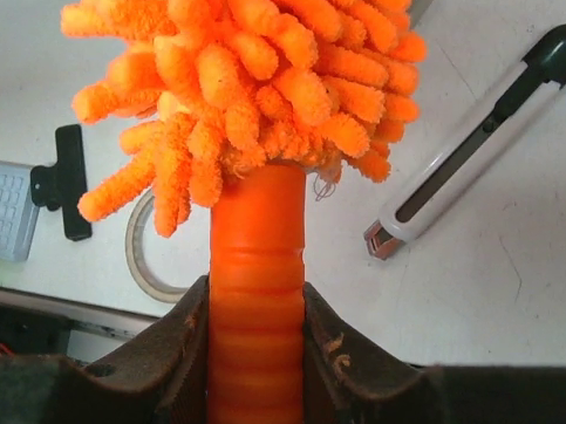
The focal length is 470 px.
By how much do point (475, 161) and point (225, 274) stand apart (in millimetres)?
204

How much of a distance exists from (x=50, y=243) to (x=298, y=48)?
351 millimetres

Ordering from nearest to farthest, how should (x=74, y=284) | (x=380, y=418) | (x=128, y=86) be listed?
(x=380, y=418) < (x=128, y=86) < (x=74, y=284)

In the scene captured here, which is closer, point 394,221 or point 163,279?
point 394,221

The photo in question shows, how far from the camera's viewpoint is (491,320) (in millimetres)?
259

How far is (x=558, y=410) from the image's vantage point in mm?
33

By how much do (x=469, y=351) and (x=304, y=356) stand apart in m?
0.19

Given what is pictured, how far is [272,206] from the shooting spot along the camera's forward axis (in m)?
0.11

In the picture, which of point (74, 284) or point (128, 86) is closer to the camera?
point (128, 86)

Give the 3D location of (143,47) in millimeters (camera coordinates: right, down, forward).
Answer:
(-31, -37, 105)

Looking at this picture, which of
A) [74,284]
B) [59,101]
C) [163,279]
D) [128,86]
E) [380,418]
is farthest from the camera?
[59,101]

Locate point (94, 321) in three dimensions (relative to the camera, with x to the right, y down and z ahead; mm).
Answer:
(-148, 86, 353)

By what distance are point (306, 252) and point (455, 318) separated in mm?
98

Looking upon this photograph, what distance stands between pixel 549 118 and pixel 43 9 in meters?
0.44

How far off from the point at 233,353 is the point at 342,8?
87 millimetres

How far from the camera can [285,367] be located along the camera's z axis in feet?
0.36

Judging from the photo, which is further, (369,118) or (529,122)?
(529,122)

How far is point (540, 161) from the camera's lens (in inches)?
10.50

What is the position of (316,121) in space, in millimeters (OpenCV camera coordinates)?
(7, -20, 104)

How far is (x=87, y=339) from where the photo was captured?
13.90 inches

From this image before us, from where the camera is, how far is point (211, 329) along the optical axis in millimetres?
108

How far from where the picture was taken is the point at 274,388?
107 mm

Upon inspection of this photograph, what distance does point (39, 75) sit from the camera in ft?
1.39
